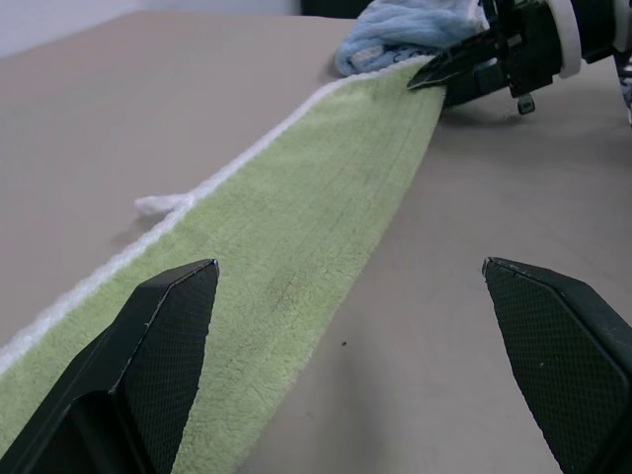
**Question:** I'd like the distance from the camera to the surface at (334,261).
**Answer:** 19 centimeters

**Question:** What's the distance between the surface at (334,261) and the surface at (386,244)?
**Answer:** 3 centimeters

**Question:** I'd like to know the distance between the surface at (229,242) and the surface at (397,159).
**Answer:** 12 centimeters

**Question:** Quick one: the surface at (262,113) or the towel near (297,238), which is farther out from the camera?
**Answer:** the surface at (262,113)

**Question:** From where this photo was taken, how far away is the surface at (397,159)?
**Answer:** 26 centimeters

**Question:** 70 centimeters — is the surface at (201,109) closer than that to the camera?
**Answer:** yes

